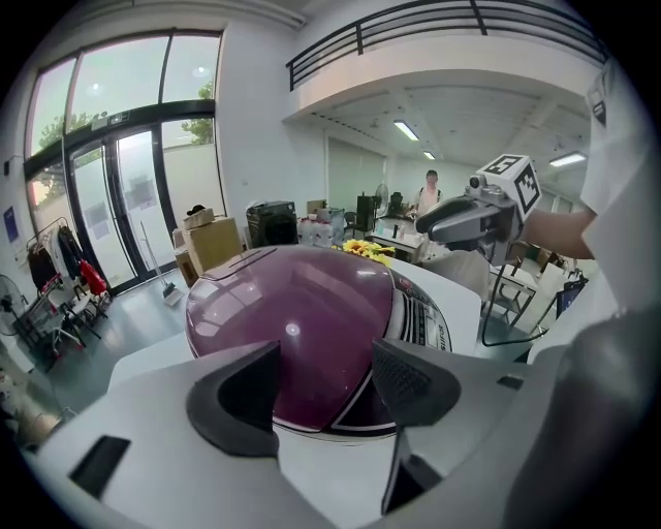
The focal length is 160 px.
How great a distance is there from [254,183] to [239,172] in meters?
0.347

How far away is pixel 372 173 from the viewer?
15.944 feet

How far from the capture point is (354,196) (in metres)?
4.652

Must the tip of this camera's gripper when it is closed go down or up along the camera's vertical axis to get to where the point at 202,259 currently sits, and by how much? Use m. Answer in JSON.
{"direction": "up", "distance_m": 0.108}

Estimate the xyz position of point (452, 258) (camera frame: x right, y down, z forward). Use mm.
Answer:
(843, -41, 862)

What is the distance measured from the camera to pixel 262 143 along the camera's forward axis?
2.273m

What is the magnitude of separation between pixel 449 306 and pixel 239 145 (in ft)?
10.734

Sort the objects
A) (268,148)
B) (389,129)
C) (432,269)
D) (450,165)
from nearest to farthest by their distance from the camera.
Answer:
(432,269) < (268,148) < (389,129) < (450,165)

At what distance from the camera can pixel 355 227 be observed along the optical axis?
14.127 feet

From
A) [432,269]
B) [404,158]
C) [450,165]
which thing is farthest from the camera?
[404,158]

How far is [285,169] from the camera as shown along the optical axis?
281.4 cm

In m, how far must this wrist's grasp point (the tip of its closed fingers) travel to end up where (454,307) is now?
0.524

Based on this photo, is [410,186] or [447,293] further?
[410,186]

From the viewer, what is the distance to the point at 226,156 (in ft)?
6.525

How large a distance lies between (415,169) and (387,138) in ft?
6.241

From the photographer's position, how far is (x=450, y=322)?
0.364 metres

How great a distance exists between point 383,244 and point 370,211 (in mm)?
2790

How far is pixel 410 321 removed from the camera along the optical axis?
0.142 meters

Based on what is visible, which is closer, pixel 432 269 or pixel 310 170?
pixel 432 269

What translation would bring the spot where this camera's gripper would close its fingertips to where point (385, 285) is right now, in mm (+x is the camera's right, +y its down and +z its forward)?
(67, -28, 75)

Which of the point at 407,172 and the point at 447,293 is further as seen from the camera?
the point at 407,172

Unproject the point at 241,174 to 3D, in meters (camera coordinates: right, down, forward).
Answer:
(-1.463, -1.579, 2.279)

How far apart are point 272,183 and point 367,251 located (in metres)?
2.976

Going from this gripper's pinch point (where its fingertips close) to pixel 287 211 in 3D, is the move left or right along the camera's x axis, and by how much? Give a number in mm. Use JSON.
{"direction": "left", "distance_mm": 566}

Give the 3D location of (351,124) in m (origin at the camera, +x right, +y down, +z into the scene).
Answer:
(0.653, -3.524, 3.082)

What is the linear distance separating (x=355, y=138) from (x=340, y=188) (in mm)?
1579

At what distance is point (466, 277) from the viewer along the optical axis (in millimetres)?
792
